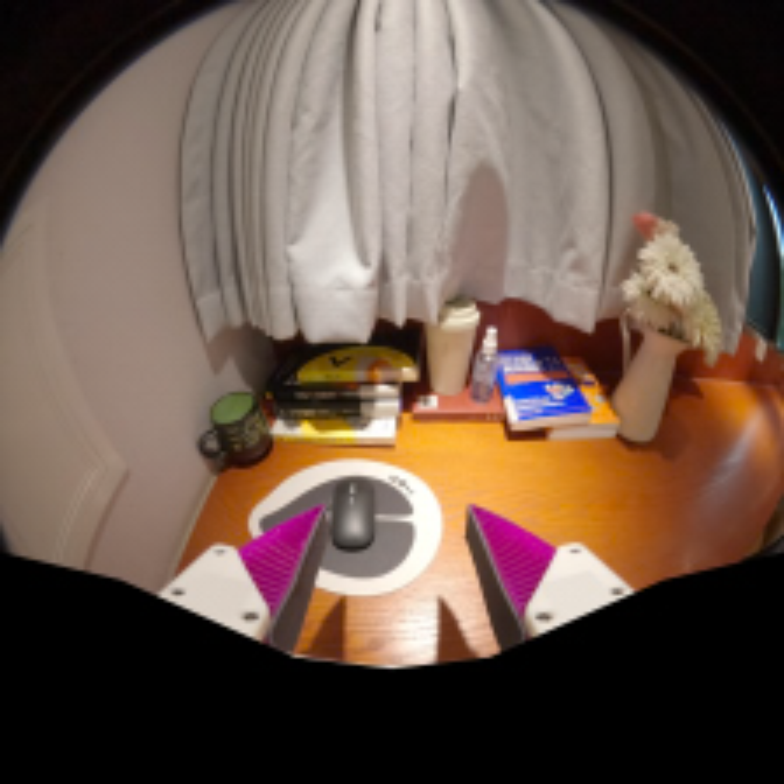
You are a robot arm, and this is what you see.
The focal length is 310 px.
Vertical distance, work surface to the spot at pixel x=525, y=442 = 0cm
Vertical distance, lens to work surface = 36cm
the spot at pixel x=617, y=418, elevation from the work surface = 4cm
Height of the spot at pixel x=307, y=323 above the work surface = 22cm
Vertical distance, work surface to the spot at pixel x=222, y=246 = 33cm
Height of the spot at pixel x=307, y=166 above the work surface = 41cm
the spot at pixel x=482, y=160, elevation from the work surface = 41cm
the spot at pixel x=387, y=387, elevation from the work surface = 7cm
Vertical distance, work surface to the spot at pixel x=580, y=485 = 0cm
